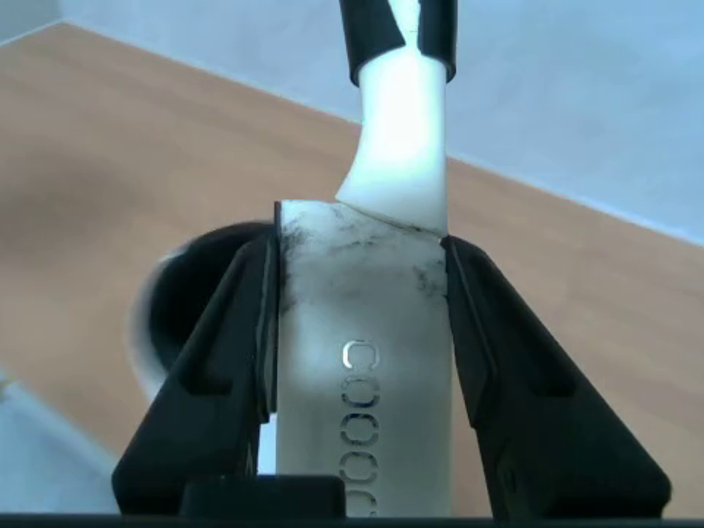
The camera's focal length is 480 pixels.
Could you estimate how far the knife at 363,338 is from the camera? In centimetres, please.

12.1 cm.

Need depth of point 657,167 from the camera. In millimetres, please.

645 mm.

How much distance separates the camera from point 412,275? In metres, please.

0.126 m.

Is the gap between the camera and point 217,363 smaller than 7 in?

Yes.

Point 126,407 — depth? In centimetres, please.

45.0 cm.

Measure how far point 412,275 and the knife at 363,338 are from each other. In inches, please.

0.8 in.

